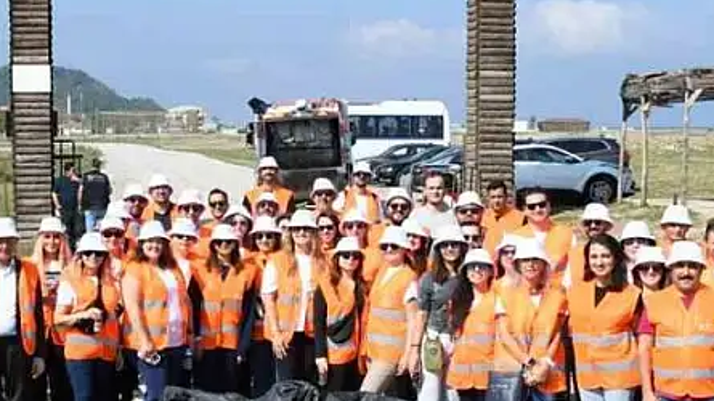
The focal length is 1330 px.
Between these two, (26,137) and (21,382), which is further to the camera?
(26,137)

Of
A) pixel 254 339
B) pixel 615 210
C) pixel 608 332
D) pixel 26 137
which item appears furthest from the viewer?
pixel 615 210

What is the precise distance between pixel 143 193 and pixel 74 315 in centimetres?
234

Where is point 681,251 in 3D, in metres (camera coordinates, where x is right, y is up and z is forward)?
(1.62, -0.26, 6.92)

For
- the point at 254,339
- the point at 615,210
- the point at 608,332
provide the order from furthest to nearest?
the point at 615,210, the point at 254,339, the point at 608,332

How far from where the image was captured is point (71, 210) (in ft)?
56.8

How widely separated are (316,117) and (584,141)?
23.2ft

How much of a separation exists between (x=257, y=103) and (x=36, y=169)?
1056 cm

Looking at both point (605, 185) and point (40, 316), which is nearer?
point (40, 316)

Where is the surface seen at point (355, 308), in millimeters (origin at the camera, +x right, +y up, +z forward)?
(-14, -659, 8113)

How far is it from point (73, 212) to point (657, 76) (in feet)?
43.6

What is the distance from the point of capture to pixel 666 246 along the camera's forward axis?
8445mm

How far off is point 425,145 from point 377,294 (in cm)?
2847

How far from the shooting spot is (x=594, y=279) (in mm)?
7221

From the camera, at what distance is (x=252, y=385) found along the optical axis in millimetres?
8653

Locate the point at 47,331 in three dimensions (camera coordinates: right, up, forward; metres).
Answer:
(-1.93, -0.81, 8.13)

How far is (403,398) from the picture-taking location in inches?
305

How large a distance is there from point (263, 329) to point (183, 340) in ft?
1.82

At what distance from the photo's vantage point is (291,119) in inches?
980

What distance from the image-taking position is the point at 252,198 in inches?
433

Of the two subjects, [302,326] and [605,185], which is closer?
[302,326]

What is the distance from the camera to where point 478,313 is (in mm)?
7495

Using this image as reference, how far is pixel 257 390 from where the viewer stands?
28.3ft
